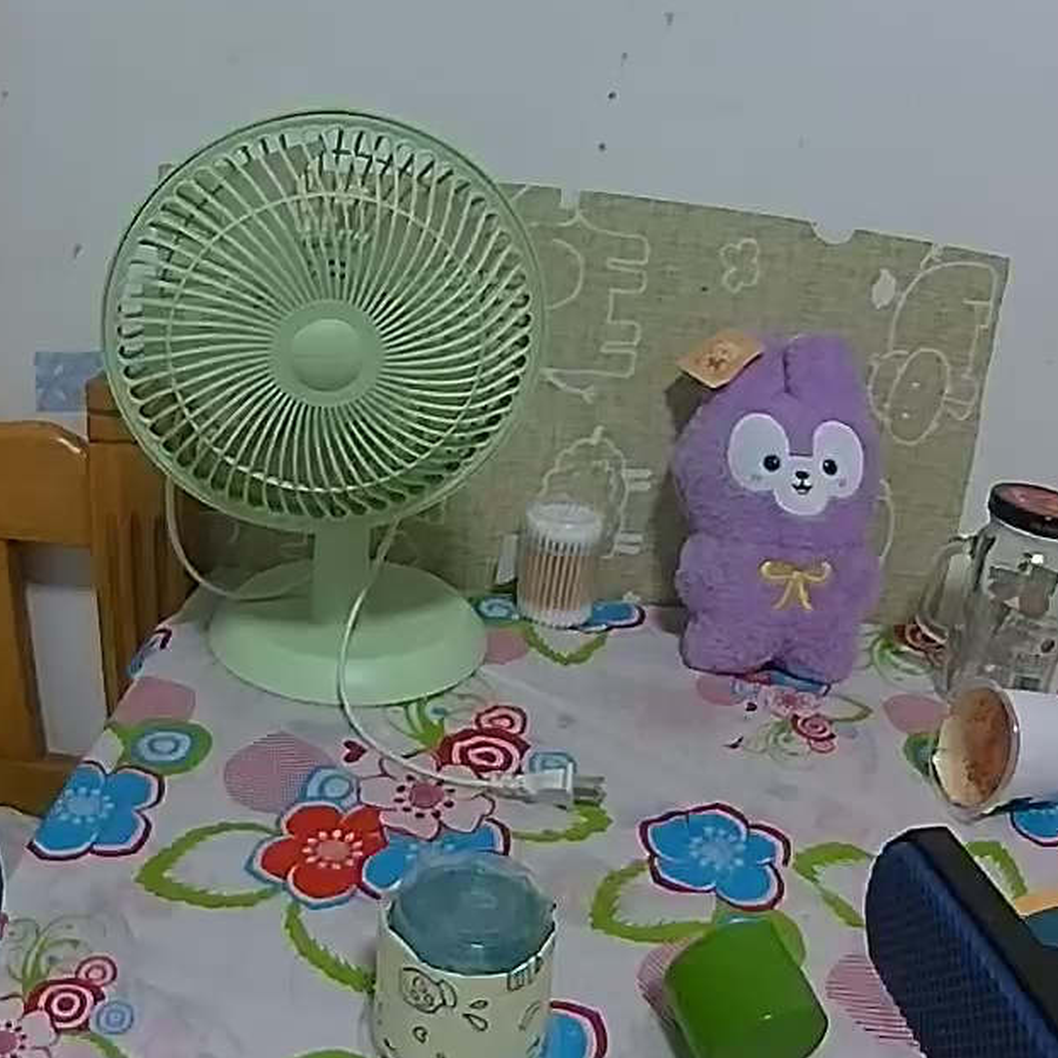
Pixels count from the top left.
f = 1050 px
If one were laid flat on top of the other, which could completely hide the other from above, the green cup or the purple plush toy? Return JSON.
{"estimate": "the purple plush toy"}
Name the side of the green desk fan where the green cup isn't, right or left. Return JSON.
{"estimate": "left"}
When carrying the green cup past obstacles, does the arm need more clearance than with the purple plush toy? Return JSON.
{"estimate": "no"}
The arm sets a ruler down so it separates the green desk fan from the purple plush toy. Which side of the ruler is the green desk fan on in the image, left or right? Return JSON.
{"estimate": "left"}
If a second camera were placed far out along the first camera's view direction, facing back at it, which object would it see as closer, the purple plush toy or the green cup? Return JSON.
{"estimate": "the purple plush toy"}
